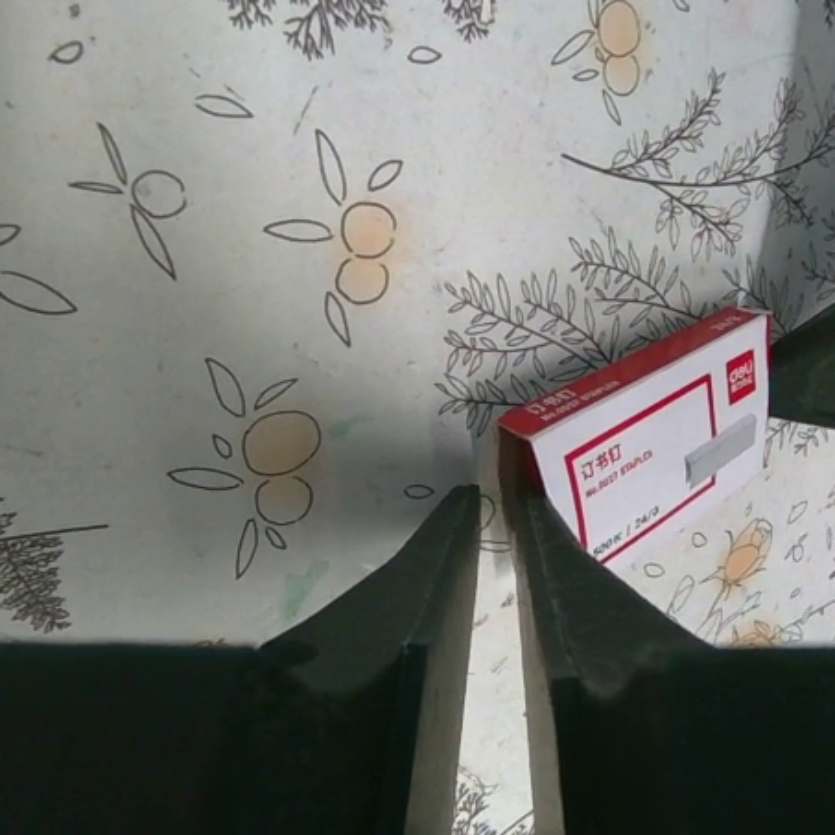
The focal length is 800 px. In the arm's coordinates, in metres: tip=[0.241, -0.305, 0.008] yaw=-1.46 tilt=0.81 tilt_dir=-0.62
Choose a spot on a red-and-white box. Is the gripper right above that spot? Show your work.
Red-and-white box: pixel (638, 443)
Where the gripper would land: (485, 493)
Gap right in the image: about 0.027 m
Gap up in the image: about 0.009 m
Image right, in the arm's axes = (cos(yaw), sin(yaw)) = (cos(-1.46), sin(-1.46)) = (0.111, -0.994)
Image up, in the arm's axes = (-sin(yaw), cos(yaw)) = (0.994, 0.111)
Move = gap right * image right + gap up * image up = 0.027 * (0.111, -0.994) + 0.009 * (0.994, 0.111) = (0.012, -0.026) m
Goal = tip + move = (0.241, -0.305) + (0.012, -0.026) = (0.253, -0.331) m
Length of the move = sqrt(0.012^2 + (-0.026)^2) = 0.029 m
Lined up (within 0.02 m)? 0.029 >= 0.02, so no
